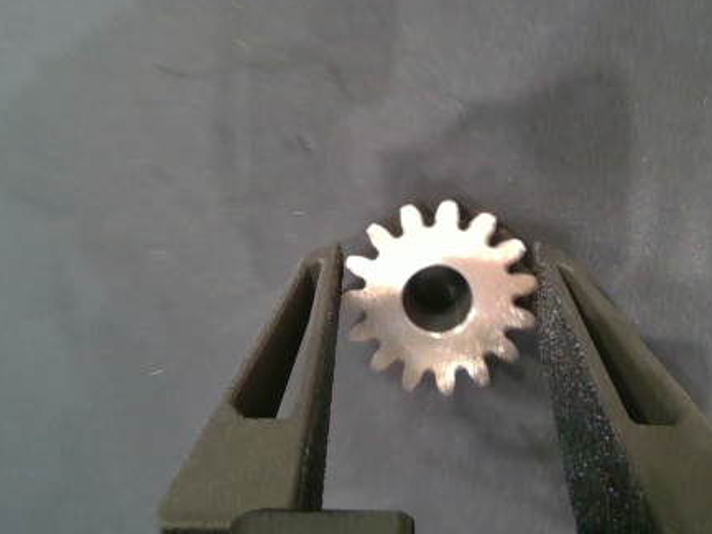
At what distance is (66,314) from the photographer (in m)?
0.16

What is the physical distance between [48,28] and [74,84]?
0.01 meters

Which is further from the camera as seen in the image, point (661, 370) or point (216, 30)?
point (216, 30)

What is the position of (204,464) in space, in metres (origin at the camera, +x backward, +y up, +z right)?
(-0.070, -0.026, -0.019)

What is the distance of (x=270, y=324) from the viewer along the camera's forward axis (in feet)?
0.31

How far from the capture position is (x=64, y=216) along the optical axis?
15.3 cm

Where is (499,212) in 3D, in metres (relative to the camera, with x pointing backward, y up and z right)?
(-0.130, 0.013, 0.035)

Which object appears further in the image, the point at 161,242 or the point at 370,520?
the point at 161,242

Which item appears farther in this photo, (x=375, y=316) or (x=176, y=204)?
(x=176, y=204)

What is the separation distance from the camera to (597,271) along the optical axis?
0.13 m

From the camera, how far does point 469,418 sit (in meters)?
0.14

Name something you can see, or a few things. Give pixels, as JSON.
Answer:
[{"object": "planetary gears", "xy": [441, 296]}]

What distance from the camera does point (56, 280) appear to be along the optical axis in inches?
6.17

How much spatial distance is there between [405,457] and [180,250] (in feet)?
0.28

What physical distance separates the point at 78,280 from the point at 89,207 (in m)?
0.02

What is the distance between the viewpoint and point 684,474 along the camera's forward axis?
6.6 cm

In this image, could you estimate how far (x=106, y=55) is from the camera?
0.466 feet

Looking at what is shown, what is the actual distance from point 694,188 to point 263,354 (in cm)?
10.6
